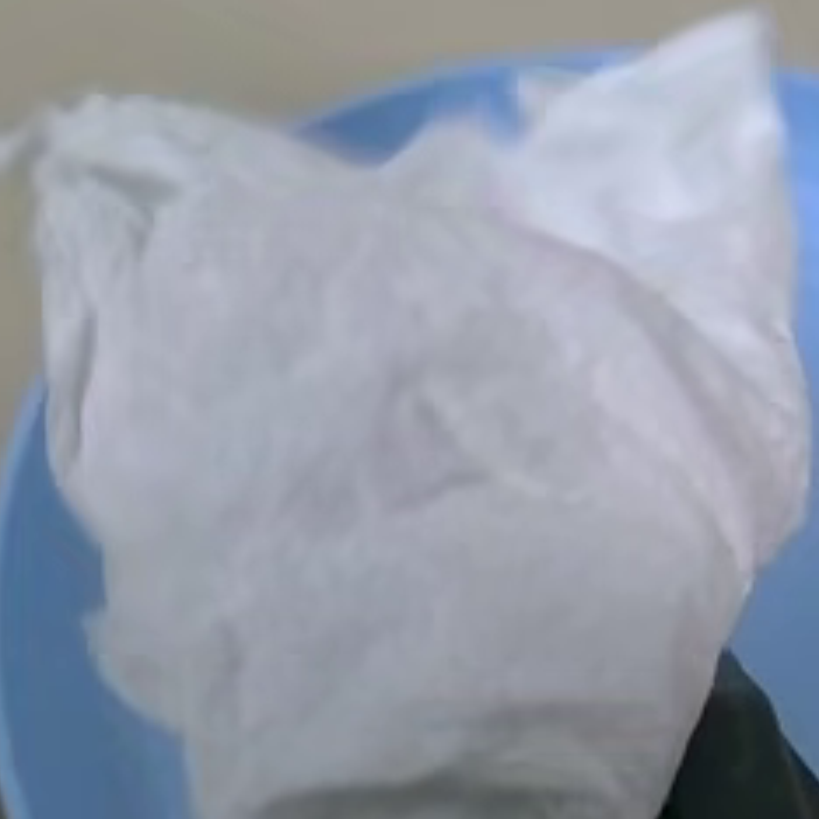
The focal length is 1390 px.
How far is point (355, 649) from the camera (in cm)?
6.4
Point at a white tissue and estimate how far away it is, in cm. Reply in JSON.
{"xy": [428, 439], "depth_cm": 6.8}
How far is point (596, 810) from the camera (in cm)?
6.4
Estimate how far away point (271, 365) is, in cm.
7.1
